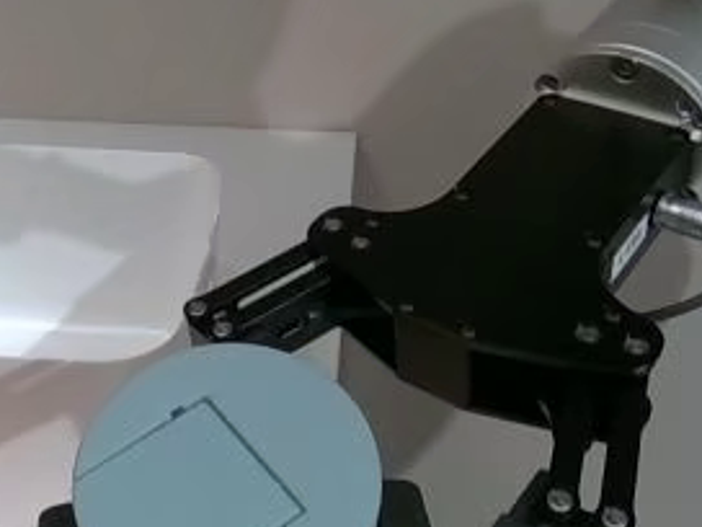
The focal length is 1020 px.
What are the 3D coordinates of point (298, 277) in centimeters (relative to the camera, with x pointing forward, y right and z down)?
(25.2, -1.4, 0.3)

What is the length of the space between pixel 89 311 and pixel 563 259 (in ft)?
1.335

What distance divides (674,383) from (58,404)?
0.710m

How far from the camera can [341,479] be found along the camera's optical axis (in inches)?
6.65

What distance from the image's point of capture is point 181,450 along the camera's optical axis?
0.168 metres

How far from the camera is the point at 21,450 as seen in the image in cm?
40.9

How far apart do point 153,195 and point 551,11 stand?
0.393 meters

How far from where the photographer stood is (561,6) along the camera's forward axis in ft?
2.647

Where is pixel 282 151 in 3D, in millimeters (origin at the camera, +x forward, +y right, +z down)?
(835, -57, -92)

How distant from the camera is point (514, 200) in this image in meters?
0.259

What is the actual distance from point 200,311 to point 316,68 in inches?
24.10

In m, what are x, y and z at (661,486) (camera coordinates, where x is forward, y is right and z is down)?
(1.034, 0.290, 0.210)

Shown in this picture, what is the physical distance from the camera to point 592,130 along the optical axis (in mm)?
285

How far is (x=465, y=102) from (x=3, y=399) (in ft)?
1.781

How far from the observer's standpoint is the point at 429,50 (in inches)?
32.49

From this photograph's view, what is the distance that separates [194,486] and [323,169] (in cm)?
65.6

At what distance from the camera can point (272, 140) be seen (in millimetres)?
853

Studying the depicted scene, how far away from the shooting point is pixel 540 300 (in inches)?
9.25
